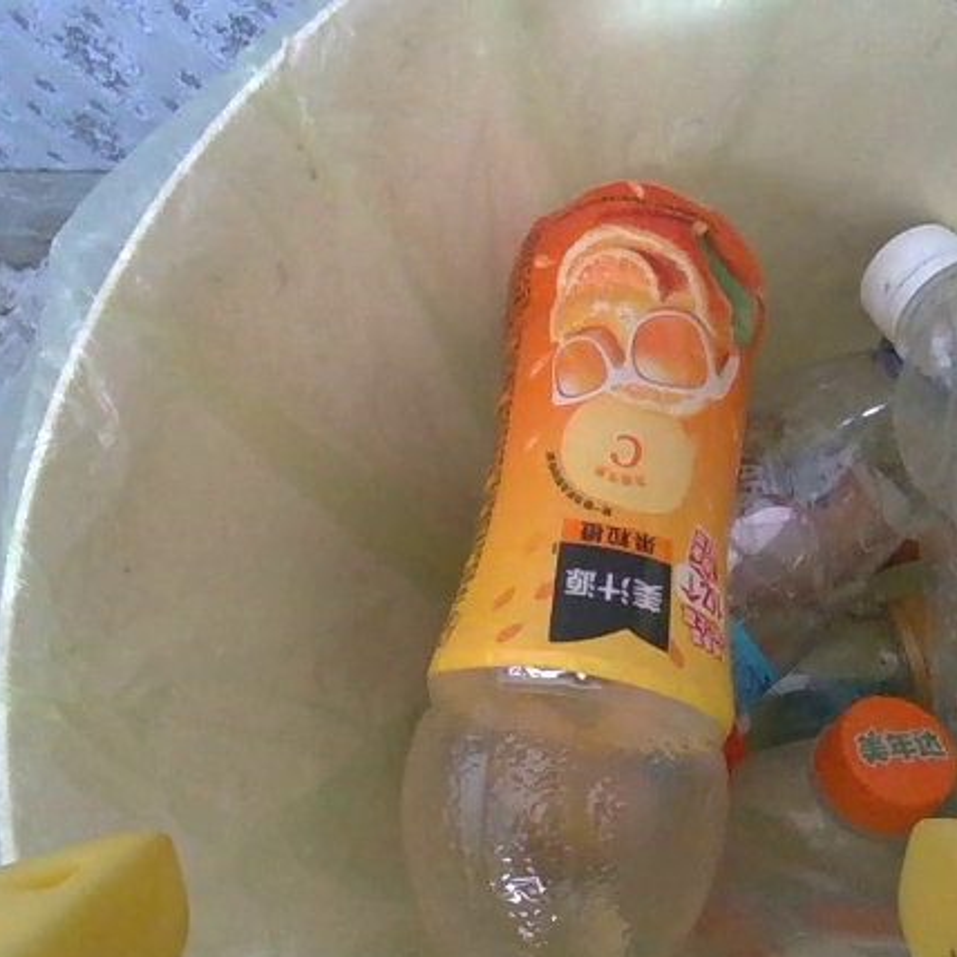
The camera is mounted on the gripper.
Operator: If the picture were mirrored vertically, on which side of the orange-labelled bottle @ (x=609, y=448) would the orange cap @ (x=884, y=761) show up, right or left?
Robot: right
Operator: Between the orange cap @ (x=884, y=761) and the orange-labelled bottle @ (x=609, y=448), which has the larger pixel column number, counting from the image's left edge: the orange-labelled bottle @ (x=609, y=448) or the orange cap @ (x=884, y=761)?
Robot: the orange cap
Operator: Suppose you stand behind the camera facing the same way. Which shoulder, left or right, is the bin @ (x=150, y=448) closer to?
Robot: left
